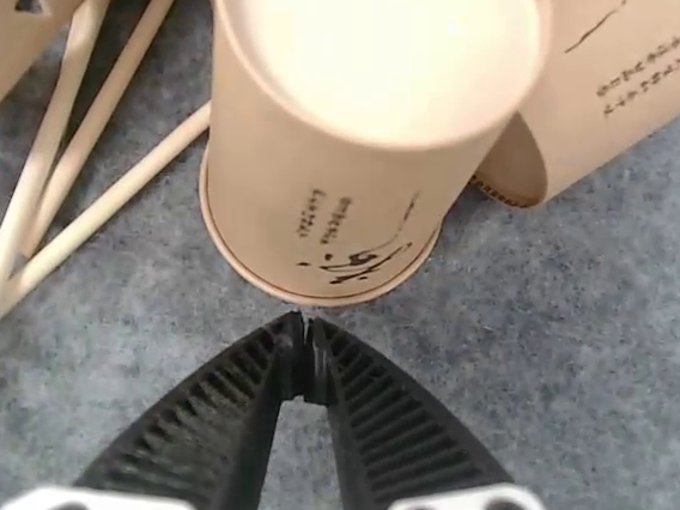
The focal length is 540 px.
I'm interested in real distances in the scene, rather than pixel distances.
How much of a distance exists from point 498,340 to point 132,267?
10.8 centimetres

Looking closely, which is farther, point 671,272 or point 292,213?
point 671,272

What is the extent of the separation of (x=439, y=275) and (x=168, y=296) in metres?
0.079

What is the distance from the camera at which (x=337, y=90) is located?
0.081m

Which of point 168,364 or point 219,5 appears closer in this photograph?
point 219,5

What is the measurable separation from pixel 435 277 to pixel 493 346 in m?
0.027

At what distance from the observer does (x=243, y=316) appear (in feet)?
0.502

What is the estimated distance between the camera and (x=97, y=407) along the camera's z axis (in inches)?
5.59

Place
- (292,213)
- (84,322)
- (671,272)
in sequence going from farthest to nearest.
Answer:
(671,272) → (84,322) → (292,213)

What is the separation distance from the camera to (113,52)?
168mm

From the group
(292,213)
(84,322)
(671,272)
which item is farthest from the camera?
(671,272)

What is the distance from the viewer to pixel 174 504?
0.243 feet

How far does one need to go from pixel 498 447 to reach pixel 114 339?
11.1 centimetres

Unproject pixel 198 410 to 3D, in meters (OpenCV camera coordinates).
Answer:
(-0.025, 0.028, 0.097)

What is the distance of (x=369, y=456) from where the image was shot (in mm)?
88

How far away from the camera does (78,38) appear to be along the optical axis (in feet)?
0.526

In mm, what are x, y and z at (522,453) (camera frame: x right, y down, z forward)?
(52, 56, 154)

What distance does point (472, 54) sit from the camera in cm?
8.6

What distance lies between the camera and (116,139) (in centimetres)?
16.2

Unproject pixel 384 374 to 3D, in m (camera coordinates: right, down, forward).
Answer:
(0.009, 0.024, 0.108)

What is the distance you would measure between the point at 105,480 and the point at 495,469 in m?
0.059

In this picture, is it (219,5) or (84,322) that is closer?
(219,5)
